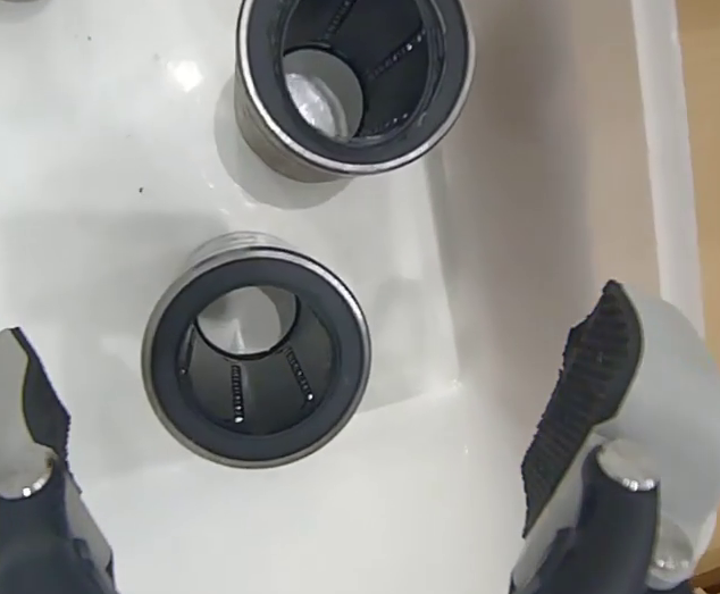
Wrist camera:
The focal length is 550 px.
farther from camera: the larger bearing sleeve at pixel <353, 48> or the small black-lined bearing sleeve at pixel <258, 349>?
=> the small black-lined bearing sleeve
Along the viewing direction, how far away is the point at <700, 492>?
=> 0.083 metres
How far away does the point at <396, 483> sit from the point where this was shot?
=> 0.216 metres
